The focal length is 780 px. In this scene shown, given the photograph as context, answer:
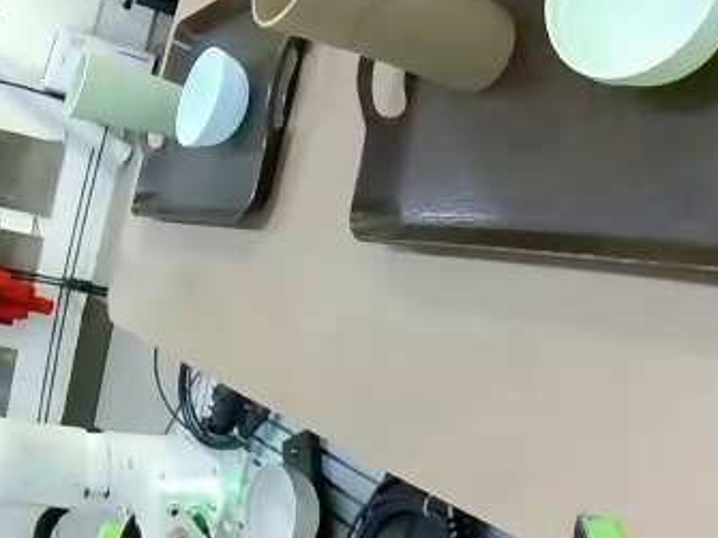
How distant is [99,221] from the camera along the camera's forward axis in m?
4.586

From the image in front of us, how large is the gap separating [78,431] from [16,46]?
3904 mm

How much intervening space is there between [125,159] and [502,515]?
4.536 m

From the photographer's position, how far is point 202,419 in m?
1.047

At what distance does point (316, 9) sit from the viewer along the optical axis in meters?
0.434

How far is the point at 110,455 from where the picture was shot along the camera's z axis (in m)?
0.965

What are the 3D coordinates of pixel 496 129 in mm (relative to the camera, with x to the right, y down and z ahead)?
(92, -94, 514)

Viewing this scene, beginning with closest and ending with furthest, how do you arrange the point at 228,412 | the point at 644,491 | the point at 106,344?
the point at 644,491
the point at 228,412
the point at 106,344

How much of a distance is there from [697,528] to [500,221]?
232mm

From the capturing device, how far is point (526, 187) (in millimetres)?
482

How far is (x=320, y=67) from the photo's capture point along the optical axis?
2.425 feet

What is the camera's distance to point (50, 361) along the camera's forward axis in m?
4.434

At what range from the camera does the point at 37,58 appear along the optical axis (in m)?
4.244

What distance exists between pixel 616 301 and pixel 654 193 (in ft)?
0.204

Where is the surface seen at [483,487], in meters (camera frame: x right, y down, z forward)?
(0.077, 0.134, 0.462)

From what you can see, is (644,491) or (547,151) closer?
(644,491)

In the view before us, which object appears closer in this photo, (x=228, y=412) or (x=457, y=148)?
(x=457, y=148)

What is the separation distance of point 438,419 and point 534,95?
8.73 inches

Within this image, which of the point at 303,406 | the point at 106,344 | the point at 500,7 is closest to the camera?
the point at 500,7

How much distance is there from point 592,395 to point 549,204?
4.73 inches

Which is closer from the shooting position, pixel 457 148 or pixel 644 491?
pixel 644 491

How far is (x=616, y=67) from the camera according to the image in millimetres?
376

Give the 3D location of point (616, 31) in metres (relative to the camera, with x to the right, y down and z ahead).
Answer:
(0.138, -0.129, 0.391)
